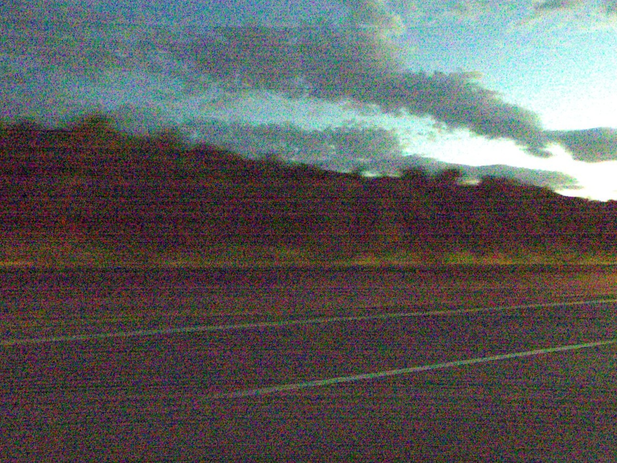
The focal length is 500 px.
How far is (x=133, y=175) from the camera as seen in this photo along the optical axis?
33.5m

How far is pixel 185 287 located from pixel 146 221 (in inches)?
986

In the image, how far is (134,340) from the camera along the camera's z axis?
7.31 metres

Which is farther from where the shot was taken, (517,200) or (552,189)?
(552,189)

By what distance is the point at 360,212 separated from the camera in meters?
43.6

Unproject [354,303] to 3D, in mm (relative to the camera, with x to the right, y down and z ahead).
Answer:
(1035, 1567, 11248)

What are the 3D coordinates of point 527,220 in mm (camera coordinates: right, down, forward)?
(23538, -1173, 53104)

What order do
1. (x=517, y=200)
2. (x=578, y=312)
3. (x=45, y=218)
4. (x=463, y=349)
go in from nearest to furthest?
(x=463, y=349), (x=578, y=312), (x=45, y=218), (x=517, y=200)

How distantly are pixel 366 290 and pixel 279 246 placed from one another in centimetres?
2644

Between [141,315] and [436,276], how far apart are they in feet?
23.6

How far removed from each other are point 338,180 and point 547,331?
35051 mm

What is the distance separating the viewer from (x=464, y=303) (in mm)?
12364

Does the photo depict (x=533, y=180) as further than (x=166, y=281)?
Yes

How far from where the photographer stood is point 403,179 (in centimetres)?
5025

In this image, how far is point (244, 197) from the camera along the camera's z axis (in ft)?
121

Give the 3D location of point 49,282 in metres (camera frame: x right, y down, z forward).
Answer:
(-4.33, 0.83, 8.54)

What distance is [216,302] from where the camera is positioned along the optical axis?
32.0 ft

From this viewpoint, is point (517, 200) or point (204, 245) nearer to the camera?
point (204, 245)

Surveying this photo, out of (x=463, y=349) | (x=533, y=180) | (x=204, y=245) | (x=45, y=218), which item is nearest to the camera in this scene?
(x=463, y=349)

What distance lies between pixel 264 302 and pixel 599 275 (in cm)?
1180

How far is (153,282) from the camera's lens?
931 cm

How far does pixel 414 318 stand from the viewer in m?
9.94

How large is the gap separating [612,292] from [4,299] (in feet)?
55.2
